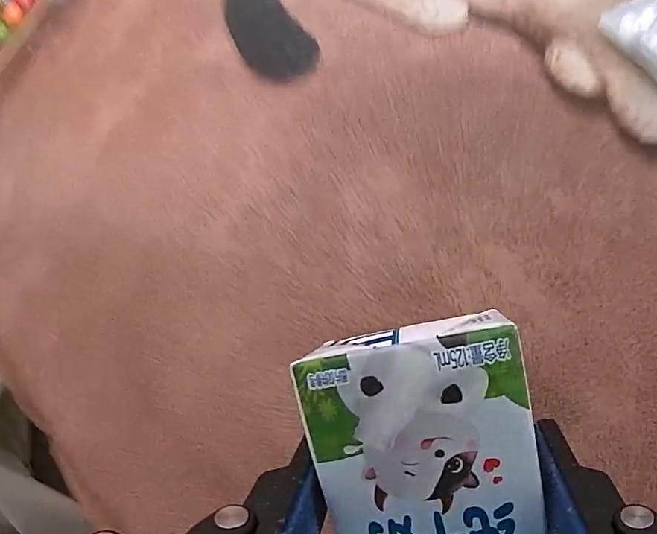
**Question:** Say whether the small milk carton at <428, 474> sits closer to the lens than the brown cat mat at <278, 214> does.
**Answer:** yes

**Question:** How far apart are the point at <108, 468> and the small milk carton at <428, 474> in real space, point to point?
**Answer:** Around 16.1 cm.

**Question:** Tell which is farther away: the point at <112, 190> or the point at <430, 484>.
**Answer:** That would be the point at <112, 190>.

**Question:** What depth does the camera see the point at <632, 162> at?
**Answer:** Roughly 13.5 cm from the viewpoint.

